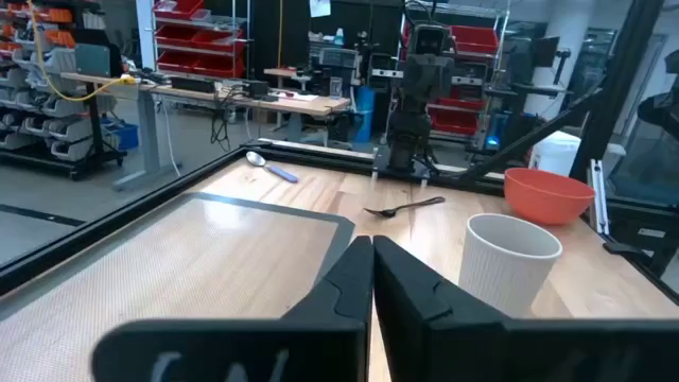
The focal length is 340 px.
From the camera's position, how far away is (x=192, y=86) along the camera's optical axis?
213.2 centimetres

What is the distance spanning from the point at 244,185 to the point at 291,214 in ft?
0.478

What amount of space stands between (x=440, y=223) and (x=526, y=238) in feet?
0.778

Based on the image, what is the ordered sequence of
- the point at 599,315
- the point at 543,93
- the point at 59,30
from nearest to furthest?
the point at 599,315 → the point at 59,30 → the point at 543,93

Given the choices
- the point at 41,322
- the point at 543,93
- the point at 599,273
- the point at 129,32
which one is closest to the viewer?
the point at 41,322

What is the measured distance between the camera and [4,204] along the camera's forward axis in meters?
2.146

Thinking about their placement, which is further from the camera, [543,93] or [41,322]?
[543,93]

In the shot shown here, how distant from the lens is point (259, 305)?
0.351 metres

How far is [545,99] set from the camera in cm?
361.9

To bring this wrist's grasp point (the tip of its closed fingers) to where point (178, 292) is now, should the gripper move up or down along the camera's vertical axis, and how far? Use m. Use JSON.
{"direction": "down", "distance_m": 0.083}

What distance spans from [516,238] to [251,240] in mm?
321

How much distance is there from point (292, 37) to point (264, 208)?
4.282 meters

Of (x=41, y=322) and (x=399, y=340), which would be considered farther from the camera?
(x=41, y=322)

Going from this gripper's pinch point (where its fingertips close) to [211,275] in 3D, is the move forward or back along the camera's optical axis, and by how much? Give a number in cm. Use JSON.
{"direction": "forward", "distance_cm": 27.7}

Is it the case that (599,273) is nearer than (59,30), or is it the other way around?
(599,273)

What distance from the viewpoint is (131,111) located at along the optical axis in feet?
11.380

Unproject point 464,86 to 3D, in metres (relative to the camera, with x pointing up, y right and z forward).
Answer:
(1.236, 1.397, 3.929)

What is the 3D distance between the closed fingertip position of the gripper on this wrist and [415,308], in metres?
0.046

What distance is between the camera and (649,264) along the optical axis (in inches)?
20.52

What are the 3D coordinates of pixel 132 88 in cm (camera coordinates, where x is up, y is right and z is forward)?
(71.4, -142.3, 230.2)

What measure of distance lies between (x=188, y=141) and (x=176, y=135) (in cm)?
30.3

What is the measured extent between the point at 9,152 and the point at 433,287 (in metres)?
3.656

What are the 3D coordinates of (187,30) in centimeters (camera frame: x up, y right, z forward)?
(208.8, -197.7, 433.9)

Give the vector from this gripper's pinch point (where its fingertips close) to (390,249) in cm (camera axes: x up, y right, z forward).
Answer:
(0.4, 0.3, -1.7)

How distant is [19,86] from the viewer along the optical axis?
7.906ft

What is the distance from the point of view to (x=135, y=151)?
327.3cm

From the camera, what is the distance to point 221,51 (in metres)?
4.215
